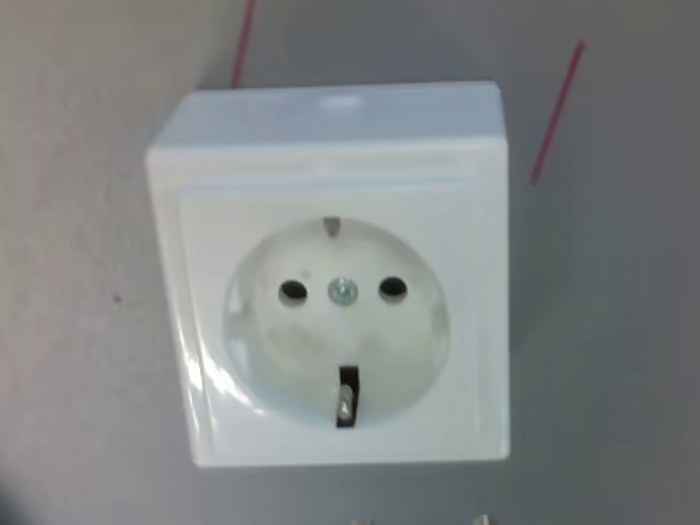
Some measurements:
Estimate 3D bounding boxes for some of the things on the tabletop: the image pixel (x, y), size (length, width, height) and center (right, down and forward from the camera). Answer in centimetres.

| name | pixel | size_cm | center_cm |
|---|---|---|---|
| white power socket | [336, 259] | [6.1, 5.8, 5.1] | [0.0, 0.0, 20.5] |

